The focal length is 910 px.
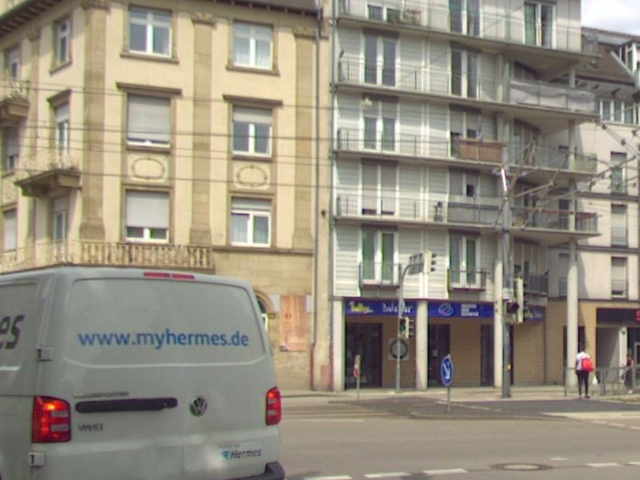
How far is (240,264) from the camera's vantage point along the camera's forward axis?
3782 cm

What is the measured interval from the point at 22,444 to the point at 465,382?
39042 mm

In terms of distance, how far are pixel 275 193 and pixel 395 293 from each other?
6.41 metres

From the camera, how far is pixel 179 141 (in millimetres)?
38024

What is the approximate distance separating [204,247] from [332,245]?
17.0 feet

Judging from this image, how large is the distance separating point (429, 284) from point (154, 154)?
12.2 metres

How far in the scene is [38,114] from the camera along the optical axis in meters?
41.2

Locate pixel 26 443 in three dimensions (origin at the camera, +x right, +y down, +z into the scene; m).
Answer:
(-1.72, 1.20, 5.88)

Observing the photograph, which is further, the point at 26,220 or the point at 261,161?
the point at 261,161

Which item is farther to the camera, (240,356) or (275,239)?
(275,239)

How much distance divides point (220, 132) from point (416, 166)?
26.5 feet

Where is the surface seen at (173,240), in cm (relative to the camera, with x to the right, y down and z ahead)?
(-551, 9, 3744)

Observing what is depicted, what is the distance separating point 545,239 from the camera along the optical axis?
1595 inches

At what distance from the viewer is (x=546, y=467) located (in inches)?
459

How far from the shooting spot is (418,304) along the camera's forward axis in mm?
39508

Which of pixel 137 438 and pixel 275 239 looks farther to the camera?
pixel 275 239

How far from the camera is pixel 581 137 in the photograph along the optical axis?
46770 millimetres

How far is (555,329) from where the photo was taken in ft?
148

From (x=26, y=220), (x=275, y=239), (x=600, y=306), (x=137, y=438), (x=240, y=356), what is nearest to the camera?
(x=137, y=438)

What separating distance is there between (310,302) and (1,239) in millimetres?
14593

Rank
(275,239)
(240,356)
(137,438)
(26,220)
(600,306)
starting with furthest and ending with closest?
1. (600,306)
2. (26,220)
3. (275,239)
4. (240,356)
5. (137,438)

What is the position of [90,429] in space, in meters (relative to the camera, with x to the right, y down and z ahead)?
(-1.32, 1.10, 5.71)

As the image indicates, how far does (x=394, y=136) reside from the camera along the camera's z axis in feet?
132
